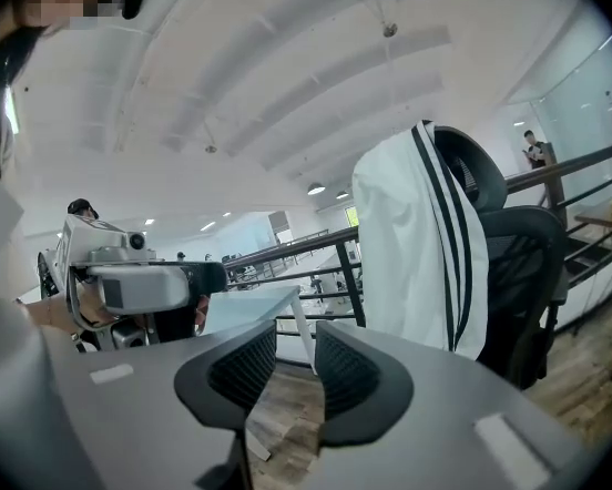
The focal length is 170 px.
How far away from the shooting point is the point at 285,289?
3.296ft

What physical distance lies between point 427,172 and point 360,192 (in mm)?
107

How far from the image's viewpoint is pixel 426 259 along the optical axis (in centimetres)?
19.3

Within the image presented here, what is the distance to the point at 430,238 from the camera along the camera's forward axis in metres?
0.187

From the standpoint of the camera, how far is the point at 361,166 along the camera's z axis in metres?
0.257

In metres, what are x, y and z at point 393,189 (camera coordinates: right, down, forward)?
(0.123, -0.078, 0.215)

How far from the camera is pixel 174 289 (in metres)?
0.089

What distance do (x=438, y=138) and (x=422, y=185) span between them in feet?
0.259

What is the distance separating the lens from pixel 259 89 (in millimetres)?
1892

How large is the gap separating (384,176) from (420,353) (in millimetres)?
232

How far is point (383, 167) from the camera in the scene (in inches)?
8.90

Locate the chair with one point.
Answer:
(521, 261)

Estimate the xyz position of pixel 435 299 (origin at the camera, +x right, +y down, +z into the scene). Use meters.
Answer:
(0.177, 0.075, 0.192)

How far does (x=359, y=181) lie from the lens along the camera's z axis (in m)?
0.263

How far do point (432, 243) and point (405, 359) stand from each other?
0.184 metres
